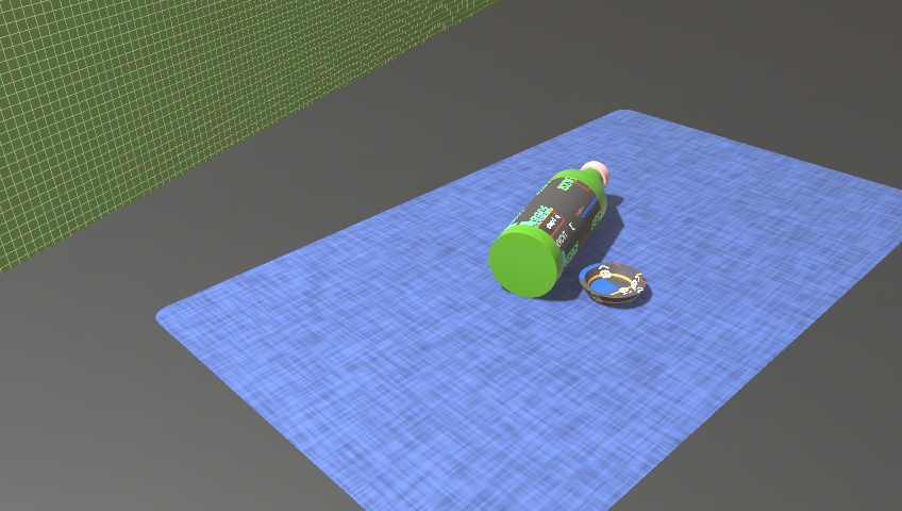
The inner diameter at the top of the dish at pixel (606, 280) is 0.05 metres.
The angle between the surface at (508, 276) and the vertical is 0 degrees.
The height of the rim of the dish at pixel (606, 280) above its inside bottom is 0.01 metres.
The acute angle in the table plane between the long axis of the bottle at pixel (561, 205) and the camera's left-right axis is 63 degrees.
